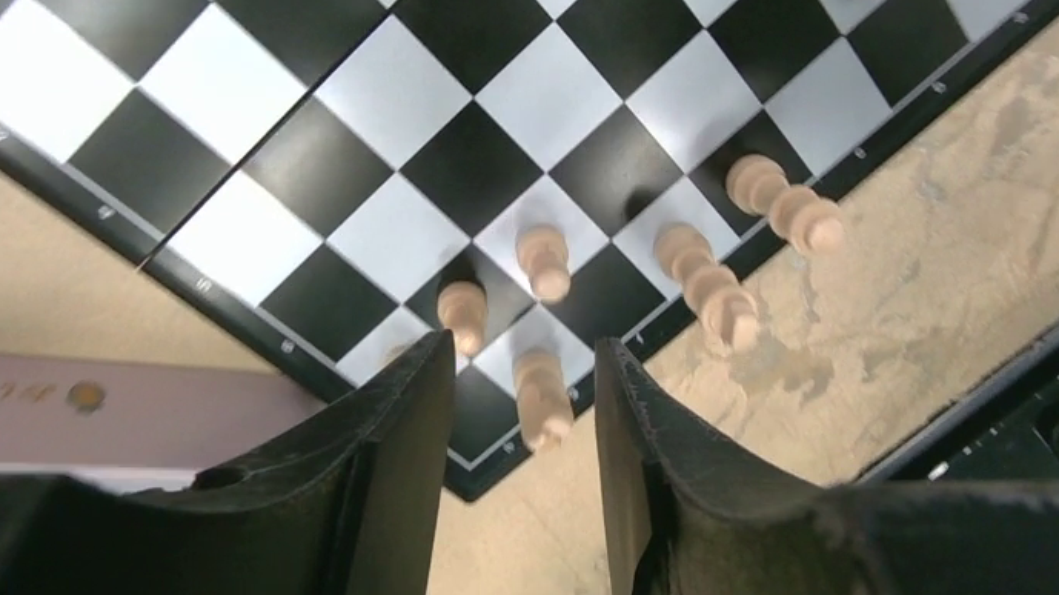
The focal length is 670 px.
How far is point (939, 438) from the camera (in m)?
0.302
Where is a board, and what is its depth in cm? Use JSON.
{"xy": [320, 71], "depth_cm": 18.3}
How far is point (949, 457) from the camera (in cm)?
30.0
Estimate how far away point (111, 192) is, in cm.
18.7
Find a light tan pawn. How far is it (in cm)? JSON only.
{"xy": [546, 417], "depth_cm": 19.7}
